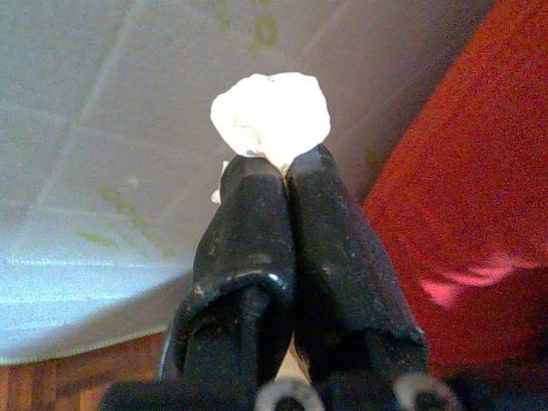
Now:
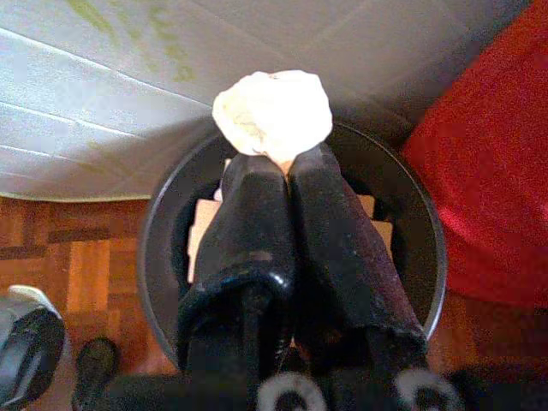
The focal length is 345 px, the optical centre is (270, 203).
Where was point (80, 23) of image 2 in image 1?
[106, 251]
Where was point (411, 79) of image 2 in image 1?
hidden
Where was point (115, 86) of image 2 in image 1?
[122, 272]
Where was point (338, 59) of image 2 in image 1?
hidden
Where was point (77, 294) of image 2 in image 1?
out of view
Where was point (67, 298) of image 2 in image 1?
out of view
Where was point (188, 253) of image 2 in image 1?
hidden
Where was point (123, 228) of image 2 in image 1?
[124, 365]
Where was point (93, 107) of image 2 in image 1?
[106, 286]
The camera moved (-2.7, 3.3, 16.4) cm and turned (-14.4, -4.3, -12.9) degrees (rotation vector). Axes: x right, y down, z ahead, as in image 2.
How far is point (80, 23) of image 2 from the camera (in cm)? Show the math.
In image 1: (106, 251)
Lens distortion: small
Without the rotation = (106, 251) rotated by (14.4, 4.3, 12.9) degrees = (139, 130)
Shift in y = 130 − 23 = 107 px
Pixels from centre = 130 − 203 = -73 px
Depth = (focal length × move down − pixels from centre × move ahead) / shift = (345 × 3.3 − (-73) × 16.4) / 107 = (1138.5 − (-1197.2)) / 107 = 2335.7 / 107 = 21.8 cm
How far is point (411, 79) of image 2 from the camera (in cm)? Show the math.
In image 1: hidden, so can't triangulate
Estimated depth ≈ 30.6 cm
